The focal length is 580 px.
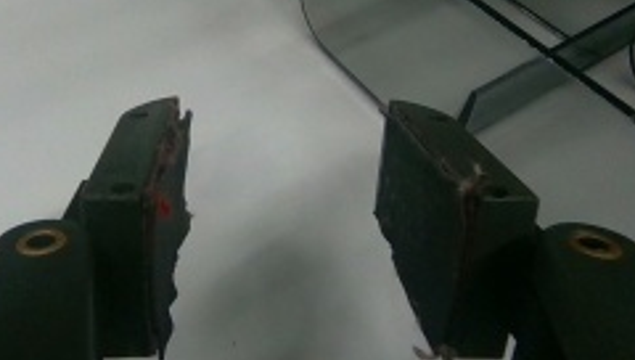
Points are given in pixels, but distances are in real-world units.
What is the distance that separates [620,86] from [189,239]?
11.8 cm

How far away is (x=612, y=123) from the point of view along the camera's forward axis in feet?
0.321

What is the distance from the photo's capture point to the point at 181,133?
0.302 feet

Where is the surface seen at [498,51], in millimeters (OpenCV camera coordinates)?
(33, -24, 109)

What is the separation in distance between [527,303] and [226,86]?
0.101m

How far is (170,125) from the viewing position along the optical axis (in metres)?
0.089

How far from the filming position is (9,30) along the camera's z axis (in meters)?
0.157

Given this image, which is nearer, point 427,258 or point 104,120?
point 427,258

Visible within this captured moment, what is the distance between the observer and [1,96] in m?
0.143

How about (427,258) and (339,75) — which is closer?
(427,258)

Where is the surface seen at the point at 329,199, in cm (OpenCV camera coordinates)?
(0.2, 0.4, 13.6)

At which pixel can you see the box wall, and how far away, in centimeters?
[411, 11], 12.3 centimeters

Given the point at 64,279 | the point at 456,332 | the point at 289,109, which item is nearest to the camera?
the point at 64,279

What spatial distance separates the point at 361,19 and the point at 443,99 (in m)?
0.028

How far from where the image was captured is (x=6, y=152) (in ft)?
0.440

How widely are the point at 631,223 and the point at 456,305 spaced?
45mm

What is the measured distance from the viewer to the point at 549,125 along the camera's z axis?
109mm

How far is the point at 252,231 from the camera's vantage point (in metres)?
0.129
